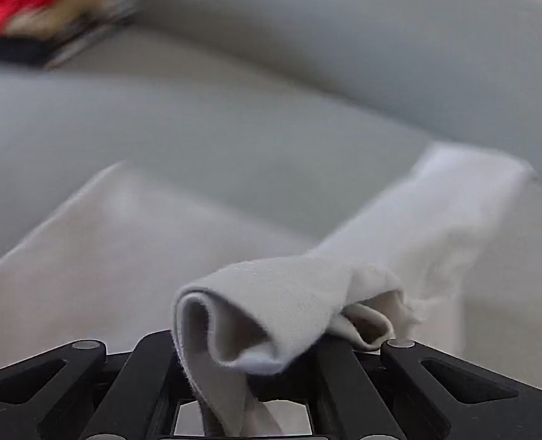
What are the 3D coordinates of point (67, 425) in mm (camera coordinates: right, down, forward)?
(-34, 35, 67)

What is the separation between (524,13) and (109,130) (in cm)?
54.4

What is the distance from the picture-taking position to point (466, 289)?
0.350 m

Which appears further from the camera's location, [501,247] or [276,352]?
[501,247]

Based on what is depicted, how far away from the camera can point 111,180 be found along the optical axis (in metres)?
0.335

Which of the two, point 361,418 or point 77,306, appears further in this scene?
point 77,306

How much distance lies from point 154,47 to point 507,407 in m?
0.626

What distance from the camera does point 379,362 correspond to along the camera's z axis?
0.089 metres

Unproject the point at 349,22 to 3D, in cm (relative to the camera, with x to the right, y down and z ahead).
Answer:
(10.9, -26.8, 58.8)

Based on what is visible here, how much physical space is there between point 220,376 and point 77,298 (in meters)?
0.174

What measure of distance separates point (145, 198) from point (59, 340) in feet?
0.484

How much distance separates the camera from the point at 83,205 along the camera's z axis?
0.297 metres

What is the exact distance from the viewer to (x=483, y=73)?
54.6 cm

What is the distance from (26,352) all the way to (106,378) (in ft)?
0.472

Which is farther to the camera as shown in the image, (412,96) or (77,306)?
(412,96)

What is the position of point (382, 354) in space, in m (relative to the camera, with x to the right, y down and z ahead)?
(0.023, 0.028, 0.091)

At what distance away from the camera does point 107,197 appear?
31.6 centimetres

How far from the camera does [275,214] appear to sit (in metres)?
0.368

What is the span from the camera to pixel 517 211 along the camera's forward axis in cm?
46.3

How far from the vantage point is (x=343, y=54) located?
23.55 inches

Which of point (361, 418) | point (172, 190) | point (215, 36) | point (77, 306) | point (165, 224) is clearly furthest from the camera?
point (215, 36)

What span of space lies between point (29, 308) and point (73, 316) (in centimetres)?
2.5

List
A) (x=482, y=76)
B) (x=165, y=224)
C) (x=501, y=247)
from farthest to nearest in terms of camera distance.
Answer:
(x=482, y=76) → (x=501, y=247) → (x=165, y=224)
